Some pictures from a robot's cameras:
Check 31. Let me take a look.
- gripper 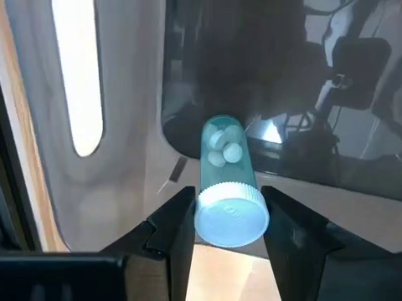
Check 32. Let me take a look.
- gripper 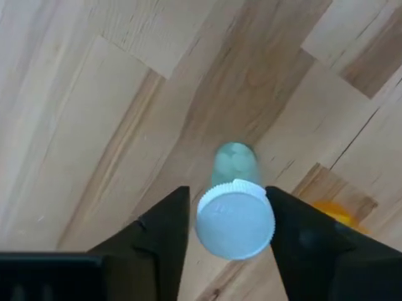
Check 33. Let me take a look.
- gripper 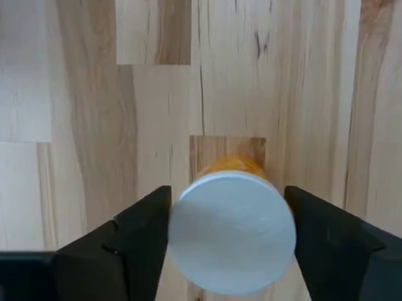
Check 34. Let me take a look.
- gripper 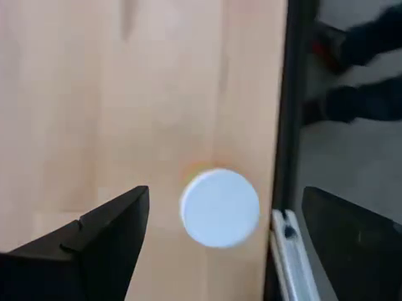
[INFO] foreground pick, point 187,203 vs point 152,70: Point 187,203
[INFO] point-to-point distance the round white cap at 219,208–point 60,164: 12.7 cm
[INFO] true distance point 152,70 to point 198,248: 15.1 cm
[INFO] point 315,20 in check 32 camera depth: 12.6 cm
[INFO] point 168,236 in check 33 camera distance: 9.6 cm
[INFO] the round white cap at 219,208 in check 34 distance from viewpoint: 16.6 cm
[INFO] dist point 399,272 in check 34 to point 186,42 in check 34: 20.0 cm
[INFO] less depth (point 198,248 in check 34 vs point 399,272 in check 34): Point 399,272 in check 34
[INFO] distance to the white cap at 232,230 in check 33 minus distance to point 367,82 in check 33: -5.3 cm
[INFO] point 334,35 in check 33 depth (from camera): 14.5 cm
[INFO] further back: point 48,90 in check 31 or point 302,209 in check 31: Point 48,90 in check 31
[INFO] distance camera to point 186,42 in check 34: 21.5 cm
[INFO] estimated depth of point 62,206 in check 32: 16.7 cm
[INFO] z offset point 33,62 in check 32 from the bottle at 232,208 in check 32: 6.1 cm
